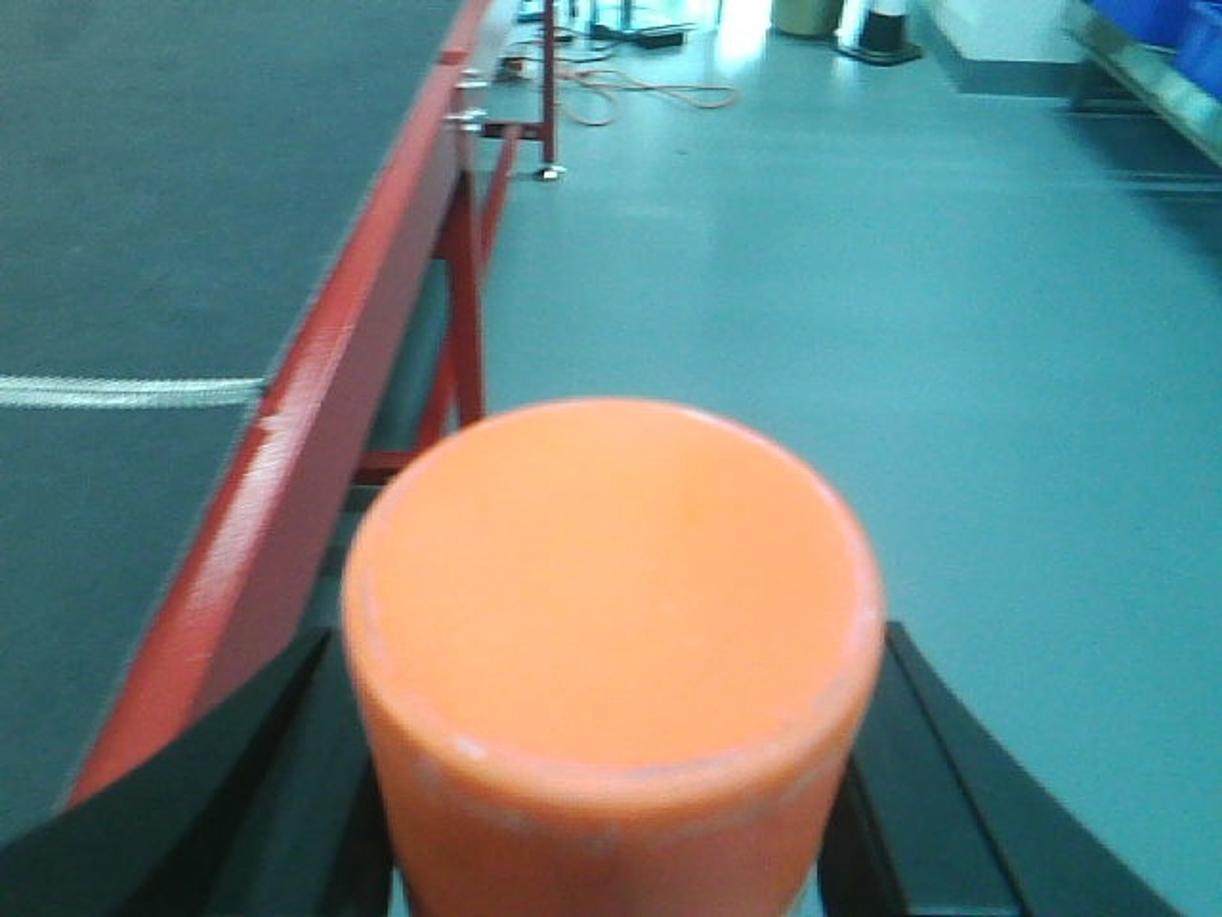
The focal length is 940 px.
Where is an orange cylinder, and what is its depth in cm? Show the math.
Position in the image: (611, 612)
Opposite edges: (348, 657), (881, 657)
Apparent span = 881 - 348 = 533 px
Real span ≈ 4.6 cm
Distance from the camera = focal length * real span / apparent span = 940 * 4.6 / 533 = 8.1 cm
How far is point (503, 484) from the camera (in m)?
0.098
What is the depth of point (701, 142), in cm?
280.3
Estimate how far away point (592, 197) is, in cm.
251.6
